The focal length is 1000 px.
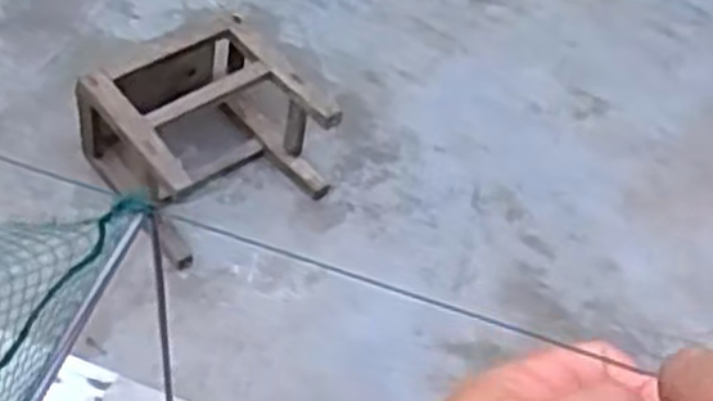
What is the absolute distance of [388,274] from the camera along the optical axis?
1.54 metres

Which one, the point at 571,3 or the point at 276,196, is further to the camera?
the point at 571,3

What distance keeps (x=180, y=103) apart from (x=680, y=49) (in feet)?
3.14

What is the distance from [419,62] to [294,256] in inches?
19.13

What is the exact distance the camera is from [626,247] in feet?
5.52

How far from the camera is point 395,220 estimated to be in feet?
5.29

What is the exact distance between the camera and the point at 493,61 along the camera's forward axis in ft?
6.04

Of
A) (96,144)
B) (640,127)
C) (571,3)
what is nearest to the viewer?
(96,144)

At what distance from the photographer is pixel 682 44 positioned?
1.95 meters

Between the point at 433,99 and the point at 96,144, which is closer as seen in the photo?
the point at 96,144

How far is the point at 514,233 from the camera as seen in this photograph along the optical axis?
161.7cm

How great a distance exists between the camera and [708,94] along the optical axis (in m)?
1.82

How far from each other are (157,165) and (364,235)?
36.4 centimetres

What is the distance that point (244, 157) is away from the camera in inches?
64.81

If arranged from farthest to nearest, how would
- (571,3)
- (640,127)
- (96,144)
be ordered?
(571,3), (640,127), (96,144)

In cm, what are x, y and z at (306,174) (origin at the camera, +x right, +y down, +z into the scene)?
(-8.4, -4.3, 164.2)

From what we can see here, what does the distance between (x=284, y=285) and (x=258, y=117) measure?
12.51 inches

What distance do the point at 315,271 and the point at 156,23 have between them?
0.63 meters

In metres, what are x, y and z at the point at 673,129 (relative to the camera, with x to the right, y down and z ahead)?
(0.524, -0.118, 1.773)

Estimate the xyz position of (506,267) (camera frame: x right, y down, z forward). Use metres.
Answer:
(0.226, 0.104, 1.574)

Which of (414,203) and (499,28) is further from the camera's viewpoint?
(499,28)

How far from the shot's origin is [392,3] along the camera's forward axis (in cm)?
192.6

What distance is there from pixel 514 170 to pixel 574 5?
447mm
